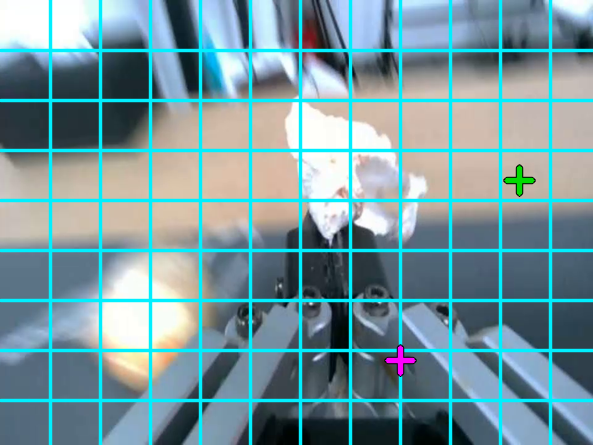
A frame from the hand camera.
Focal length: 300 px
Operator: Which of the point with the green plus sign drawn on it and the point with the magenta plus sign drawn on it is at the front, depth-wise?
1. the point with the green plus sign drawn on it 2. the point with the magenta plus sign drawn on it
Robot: 2. the point with the magenta plus sign drawn on it
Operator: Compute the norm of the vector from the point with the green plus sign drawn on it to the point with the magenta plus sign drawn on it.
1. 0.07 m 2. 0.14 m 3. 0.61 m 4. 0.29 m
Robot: 4. 0.29 m
